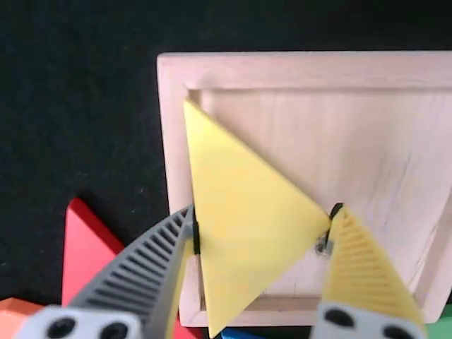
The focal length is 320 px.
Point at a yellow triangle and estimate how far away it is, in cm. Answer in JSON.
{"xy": [259, 224], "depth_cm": 11.4}
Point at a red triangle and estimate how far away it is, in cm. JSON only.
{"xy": [92, 246], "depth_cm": 13.2}
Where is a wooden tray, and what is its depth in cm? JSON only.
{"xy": [354, 125], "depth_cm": 11.2}
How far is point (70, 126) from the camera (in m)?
0.115
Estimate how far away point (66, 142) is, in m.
0.118
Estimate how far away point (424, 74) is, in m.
0.102
